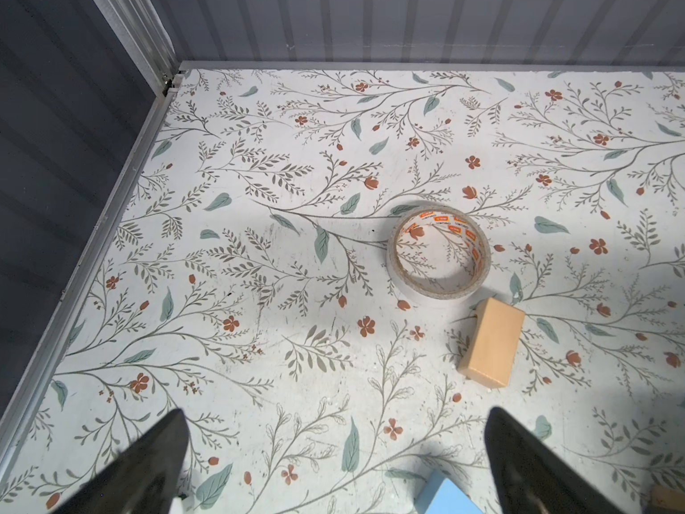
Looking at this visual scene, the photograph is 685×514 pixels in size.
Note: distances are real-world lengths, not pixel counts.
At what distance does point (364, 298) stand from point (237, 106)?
0.985 feet

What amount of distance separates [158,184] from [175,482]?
0.35 m

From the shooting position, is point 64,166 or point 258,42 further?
point 258,42

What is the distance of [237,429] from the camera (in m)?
0.25

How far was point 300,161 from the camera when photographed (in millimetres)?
356

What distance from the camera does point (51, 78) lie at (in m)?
0.33

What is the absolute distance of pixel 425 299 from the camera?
0.26 metres

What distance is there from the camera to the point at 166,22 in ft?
1.42

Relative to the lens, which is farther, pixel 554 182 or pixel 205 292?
pixel 554 182

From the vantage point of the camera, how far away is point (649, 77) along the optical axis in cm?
37.8

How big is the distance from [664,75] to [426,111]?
29.6cm

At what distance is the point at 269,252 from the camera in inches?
12.27

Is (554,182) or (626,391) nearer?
(626,391)

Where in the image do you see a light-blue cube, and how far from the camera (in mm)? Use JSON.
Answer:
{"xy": [448, 503], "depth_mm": 200}

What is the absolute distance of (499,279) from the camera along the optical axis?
0.29 meters

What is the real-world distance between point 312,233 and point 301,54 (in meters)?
0.30

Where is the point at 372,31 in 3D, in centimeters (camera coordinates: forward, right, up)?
(41.8, 4.2, 29.5)

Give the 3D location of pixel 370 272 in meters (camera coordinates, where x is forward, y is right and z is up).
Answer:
(0.297, 0.027, -0.014)
